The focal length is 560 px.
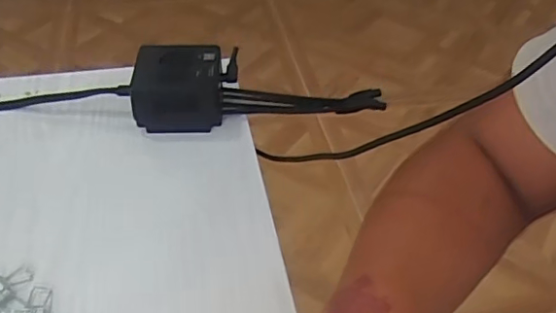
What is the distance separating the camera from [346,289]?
0.341 meters

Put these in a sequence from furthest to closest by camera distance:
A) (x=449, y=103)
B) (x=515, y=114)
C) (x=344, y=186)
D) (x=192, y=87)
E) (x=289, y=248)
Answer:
(x=449, y=103) > (x=344, y=186) > (x=289, y=248) > (x=192, y=87) > (x=515, y=114)

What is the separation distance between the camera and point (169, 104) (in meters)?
0.494

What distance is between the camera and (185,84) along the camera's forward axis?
0.494 metres

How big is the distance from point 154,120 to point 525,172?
1.013 feet

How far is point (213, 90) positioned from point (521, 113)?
0.851 ft

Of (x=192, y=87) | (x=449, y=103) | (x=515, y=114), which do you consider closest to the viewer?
(x=515, y=114)

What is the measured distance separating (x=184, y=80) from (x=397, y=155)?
1191 millimetres

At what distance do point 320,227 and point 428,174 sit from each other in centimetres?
95.0

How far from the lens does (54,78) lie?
0.571 meters

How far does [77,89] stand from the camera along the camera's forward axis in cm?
52.4

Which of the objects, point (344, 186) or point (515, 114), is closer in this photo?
point (515, 114)

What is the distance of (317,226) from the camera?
1326 millimetres

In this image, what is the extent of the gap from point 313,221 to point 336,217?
0.070 metres

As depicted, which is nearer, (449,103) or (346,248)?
(346,248)

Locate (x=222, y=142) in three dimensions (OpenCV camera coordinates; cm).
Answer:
(-5.1, -1.3, 51.0)

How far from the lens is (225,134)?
1.687 feet

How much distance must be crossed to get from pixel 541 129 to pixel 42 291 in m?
0.349

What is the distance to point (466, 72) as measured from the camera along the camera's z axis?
1963mm

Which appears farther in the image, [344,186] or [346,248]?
[344,186]

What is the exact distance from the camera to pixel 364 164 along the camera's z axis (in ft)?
4.973

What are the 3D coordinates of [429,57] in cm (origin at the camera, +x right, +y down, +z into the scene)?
(54.7, -35.7, 201.0)

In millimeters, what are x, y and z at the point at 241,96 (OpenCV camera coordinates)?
(-35, -58, 540)
